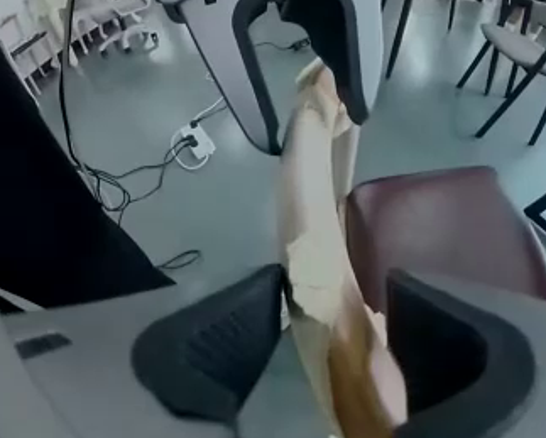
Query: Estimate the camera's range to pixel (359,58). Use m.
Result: 0.1 m.
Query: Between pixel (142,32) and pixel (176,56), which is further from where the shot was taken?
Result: Pixel (142,32).
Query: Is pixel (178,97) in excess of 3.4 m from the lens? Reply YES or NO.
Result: NO.
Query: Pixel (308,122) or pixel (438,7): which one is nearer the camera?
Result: Pixel (308,122).
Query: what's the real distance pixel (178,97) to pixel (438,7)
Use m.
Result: 3.1 m.
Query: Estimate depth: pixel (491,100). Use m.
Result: 1.1 m.
